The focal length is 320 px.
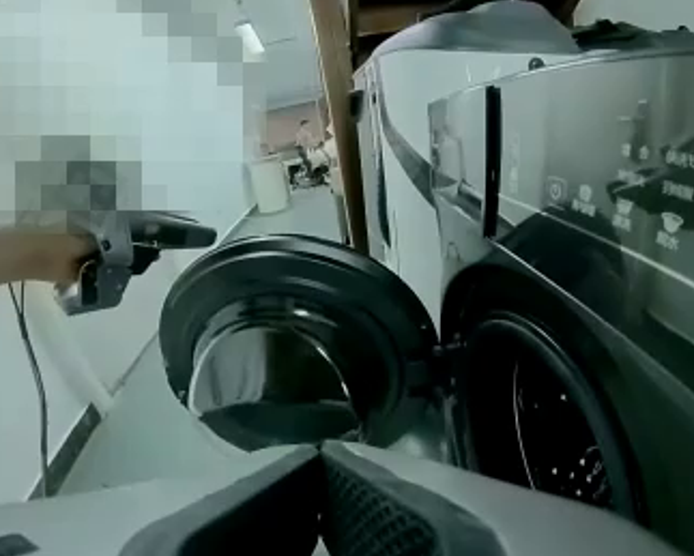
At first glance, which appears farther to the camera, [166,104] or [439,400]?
[166,104]

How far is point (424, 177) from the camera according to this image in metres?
0.745

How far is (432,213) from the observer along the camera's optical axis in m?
0.756

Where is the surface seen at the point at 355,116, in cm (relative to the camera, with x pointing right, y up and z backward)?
(3.5, 57.2, -108.5)

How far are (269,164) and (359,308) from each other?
3.979 meters

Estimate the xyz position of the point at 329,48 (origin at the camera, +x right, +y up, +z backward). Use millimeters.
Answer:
(-72, 1157, -1436)

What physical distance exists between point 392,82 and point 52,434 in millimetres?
1581

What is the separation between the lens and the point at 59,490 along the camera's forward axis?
0.759 m

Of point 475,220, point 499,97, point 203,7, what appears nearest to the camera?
point 499,97

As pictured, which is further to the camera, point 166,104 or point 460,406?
point 166,104

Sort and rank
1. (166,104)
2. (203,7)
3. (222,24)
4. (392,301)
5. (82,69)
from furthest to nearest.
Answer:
1. (222,24)
2. (203,7)
3. (166,104)
4. (82,69)
5. (392,301)

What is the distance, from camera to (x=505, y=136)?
9.02 inches

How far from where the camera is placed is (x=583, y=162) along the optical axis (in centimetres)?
15.4

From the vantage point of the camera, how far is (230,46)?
3346 mm

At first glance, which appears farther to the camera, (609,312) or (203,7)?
(203,7)

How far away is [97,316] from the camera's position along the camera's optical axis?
1254 millimetres

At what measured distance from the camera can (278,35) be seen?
3613mm

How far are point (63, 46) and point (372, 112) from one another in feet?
5.313

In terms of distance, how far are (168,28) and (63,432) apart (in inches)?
124.87

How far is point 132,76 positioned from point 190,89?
100.4 cm

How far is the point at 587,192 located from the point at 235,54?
14.959ft

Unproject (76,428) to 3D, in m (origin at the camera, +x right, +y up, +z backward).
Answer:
(-1.038, -0.586, -0.947)

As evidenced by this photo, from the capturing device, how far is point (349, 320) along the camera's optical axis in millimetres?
455
